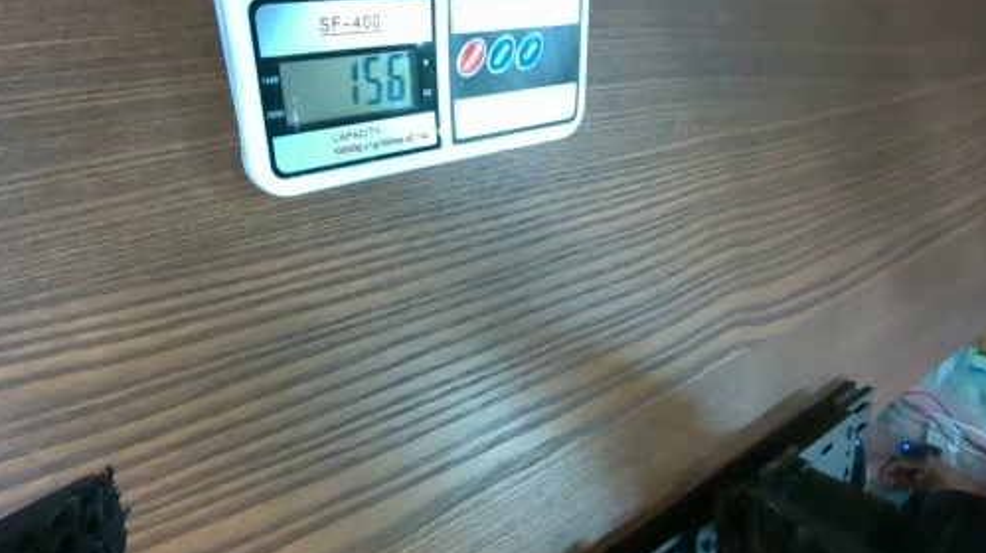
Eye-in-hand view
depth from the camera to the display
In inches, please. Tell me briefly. Looks like 8.3 inches.
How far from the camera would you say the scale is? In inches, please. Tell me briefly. About 8.6 inches.
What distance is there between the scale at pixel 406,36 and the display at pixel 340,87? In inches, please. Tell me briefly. My estimate is 1.2 inches.
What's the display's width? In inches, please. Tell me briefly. Roughly 0.7 inches.
